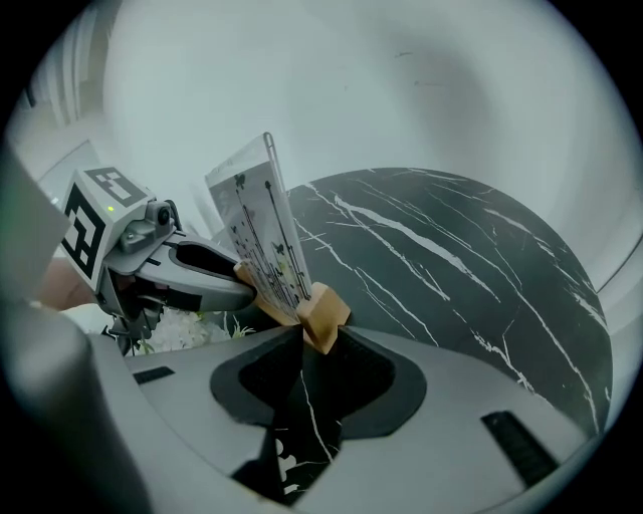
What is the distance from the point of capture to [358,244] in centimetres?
19.3

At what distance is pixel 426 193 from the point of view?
230 mm

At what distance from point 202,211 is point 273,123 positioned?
0.86 metres

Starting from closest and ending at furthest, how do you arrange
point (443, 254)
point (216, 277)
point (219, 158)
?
point (216, 277), point (443, 254), point (219, 158)

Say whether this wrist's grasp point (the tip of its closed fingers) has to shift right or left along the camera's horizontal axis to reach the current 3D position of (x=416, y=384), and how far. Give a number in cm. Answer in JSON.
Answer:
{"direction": "right", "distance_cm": 4.3}

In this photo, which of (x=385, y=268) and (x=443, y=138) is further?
(x=443, y=138)

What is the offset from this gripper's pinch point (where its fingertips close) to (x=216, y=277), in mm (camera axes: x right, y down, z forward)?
(-84, -34, 9)

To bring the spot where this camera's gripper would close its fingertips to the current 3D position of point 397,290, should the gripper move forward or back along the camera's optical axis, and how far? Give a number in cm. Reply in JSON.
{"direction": "forward", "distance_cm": 2.6}

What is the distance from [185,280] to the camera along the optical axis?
0.09m

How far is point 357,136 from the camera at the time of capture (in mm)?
337

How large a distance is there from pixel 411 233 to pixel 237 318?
0.811 feet

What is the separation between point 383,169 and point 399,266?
335 millimetres

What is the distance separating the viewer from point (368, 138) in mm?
331

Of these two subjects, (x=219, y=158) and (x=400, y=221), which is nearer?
(x=400, y=221)

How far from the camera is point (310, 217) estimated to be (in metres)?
0.29

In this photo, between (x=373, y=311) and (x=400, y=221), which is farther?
(x=400, y=221)

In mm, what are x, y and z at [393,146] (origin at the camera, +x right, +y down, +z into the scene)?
(184, -281, 319)

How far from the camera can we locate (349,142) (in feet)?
1.17

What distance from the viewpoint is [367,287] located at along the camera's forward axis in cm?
14.6

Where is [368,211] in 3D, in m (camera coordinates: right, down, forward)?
(0.077, -0.073, 0.240)

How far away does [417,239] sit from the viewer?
0.17 meters

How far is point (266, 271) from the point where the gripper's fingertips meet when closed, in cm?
5.6

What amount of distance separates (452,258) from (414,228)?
0.07m

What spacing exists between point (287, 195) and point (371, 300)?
1.331ft

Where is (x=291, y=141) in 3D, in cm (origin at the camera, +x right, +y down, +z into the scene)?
(-9.4, -36.0, 40.6)

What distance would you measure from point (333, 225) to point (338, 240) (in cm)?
4.2

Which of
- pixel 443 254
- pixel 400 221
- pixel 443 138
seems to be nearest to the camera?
pixel 443 254
